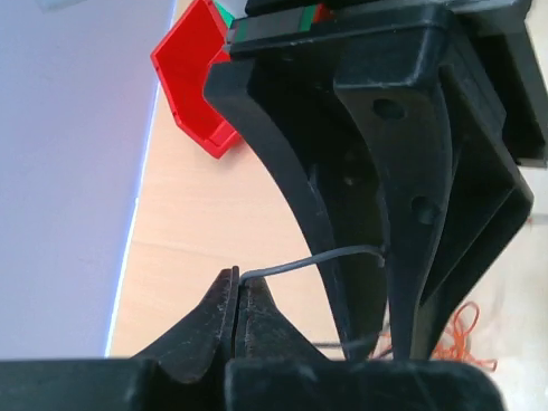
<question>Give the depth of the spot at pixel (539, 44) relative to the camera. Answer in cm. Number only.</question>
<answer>38.5</answer>
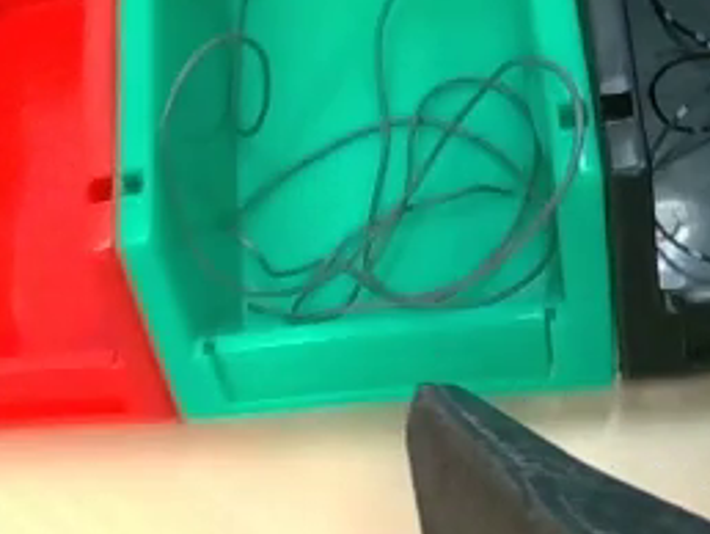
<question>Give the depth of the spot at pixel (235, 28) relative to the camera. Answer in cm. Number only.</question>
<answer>37.6</answer>
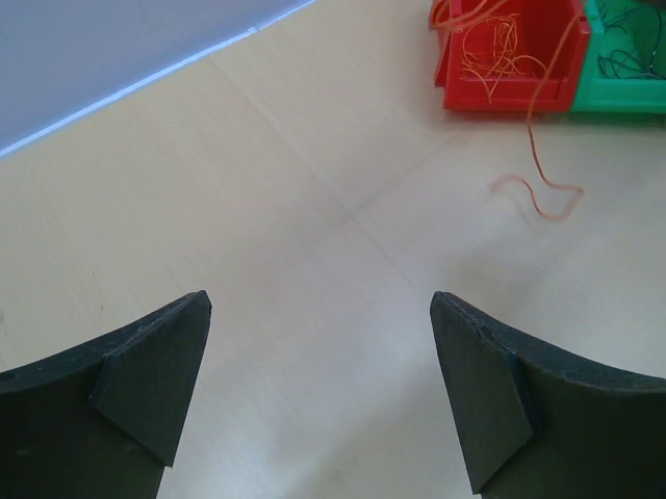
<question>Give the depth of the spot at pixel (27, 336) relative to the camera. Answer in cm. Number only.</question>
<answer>32.2</answer>
